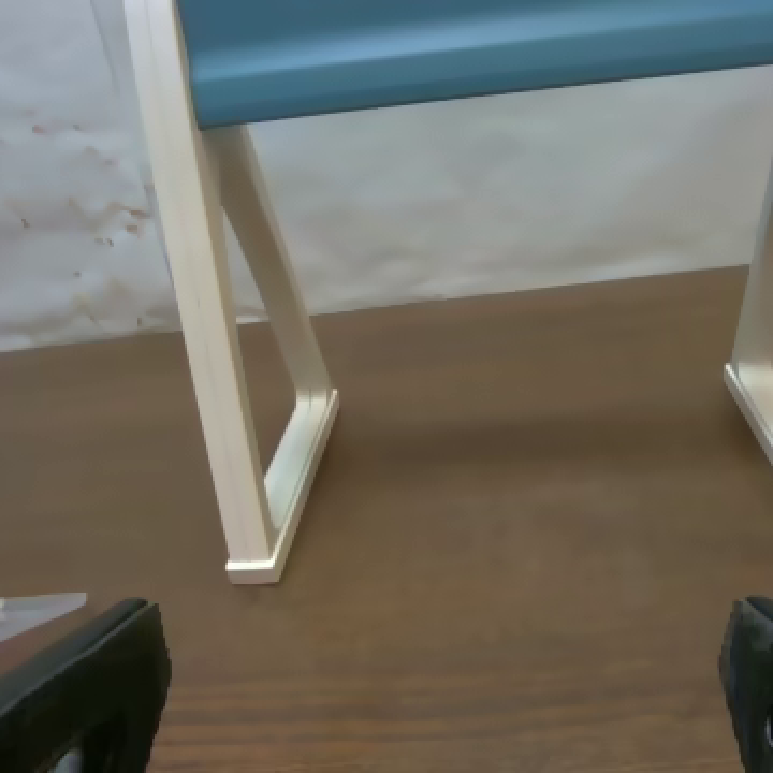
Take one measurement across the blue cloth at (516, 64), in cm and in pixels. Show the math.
Physical span ≈ 22.2 cm
Edge pixels: (190, 64), (754, 64)
Apparent span = 754 - 190 = 564 px
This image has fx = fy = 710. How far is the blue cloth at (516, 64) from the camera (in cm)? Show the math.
Depth = focal length * physical span / apparent span = 710 * 22.2 / 564 = 27.9 cm
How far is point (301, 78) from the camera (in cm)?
28.0
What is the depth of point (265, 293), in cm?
39.8
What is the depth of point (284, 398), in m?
0.50
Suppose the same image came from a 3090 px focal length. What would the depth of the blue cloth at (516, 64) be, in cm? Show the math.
Depth = focal length * physical span / apparent span = 3090 * 22.2 / 564 = 121.6 cm
